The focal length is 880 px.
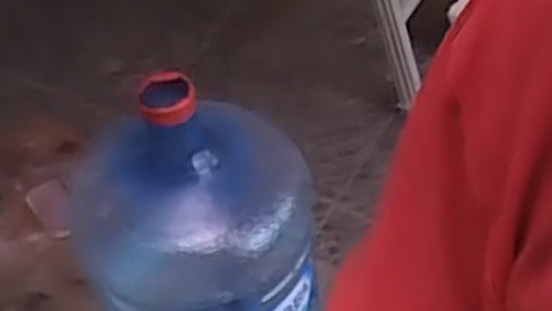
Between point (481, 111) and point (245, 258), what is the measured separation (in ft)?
2.177

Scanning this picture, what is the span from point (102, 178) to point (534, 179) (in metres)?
0.815

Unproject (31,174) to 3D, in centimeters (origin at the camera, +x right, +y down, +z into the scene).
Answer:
(-38.3, 3.0, 144.3)

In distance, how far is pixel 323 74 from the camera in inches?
76.78

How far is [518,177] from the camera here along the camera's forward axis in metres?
0.248

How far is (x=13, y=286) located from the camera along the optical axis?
1.330 meters

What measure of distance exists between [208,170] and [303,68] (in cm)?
108.5

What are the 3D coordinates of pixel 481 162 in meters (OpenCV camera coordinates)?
(0.062, 0.002, 0.261)

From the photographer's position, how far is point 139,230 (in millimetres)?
923

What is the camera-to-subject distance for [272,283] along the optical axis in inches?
37.75

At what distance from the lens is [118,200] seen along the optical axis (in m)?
0.963

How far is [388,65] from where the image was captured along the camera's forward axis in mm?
1921

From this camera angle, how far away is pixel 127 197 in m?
0.954

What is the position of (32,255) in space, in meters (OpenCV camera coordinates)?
(-0.361, 0.150, 1.362)

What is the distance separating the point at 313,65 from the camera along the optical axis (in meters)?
1.974
